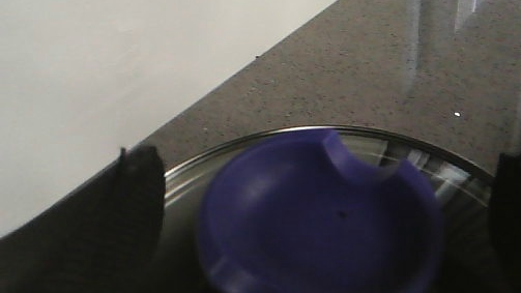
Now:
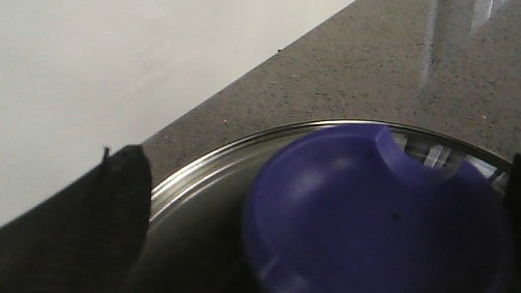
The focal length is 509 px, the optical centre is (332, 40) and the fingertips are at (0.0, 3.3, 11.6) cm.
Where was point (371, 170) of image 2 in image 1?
[320, 172]
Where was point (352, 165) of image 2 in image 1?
[302, 168]
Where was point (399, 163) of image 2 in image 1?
[346, 164]
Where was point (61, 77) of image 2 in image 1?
[41, 92]
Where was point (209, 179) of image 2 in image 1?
[182, 189]
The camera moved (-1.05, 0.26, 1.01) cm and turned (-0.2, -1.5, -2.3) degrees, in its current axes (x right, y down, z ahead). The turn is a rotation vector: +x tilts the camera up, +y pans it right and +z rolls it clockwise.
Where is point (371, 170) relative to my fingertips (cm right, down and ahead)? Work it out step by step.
Match in image 1: (320, 172)
Lens distortion: small
Corrected for the turn = (320, 172) rotated by (0.2, 1.5, 2.3) degrees = (328, 170)
Parallax in x = 328 - 371 = -43 px
Pixels from centre = 328 - 332 = -4 px
Depth = (focal length · move right - pixels from centre · move ahead) / parallax = (509 · (-1.05) - (-4) · 1.01) / (-43) = (-534.45 - (-4.04)) / (-43) = -530.41 / (-43) = 12.3 cm
Right of the camera = (x - centre x) · depth / focal length = (371 - 332) · 12.3 / 509 = 0.9 cm
Down from the camera = (y - centre y) · depth / focal length = (170 - 40) · 12.3 / 509 = 3.1 cm
From the fingertips = (right, down, depth) - fingertips = (0.9, 3.1, 12.3) - (0.0, 3.3, 11.6) = (0.9, -0.2, 0.7) cm
Between the fingers? maybe
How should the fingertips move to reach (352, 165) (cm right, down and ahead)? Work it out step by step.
Match in image 1: (302, 168)
Lens distortion: small
Corrected for the turn = (302, 168) rotated by (0.2, 1.5, 2.3) degrees = (310, 165)
Parallax in x = 310 - 352 = -42 px
Pixels from centre = 310 - 332 = -22 px
Depth = (focal length · move right - pixels from centre · move ahead) / parallax = (509 · (-1.05) - (-22) · 1.01) / (-42) = (-534.45 - (-22.22)) / (-42) = -512.23 / (-42) = 12.2 cm
Right of the camera = (x - centre x) · depth / focal length = (352 - 332) · 12.2 / 509 = 0.5 cm
Down from the camera = (y - centre y) · depth / focal length = (165 - 40) · 12.2 / 509 = 3.0 cm
From the fingertips = (right, down, depth) - fingertips = (0.5, 3.0, 12.2) - (0.0, 3.3, 11.6) = (0.5, -0.3, 0.6) cm
Between the fingers? maybe
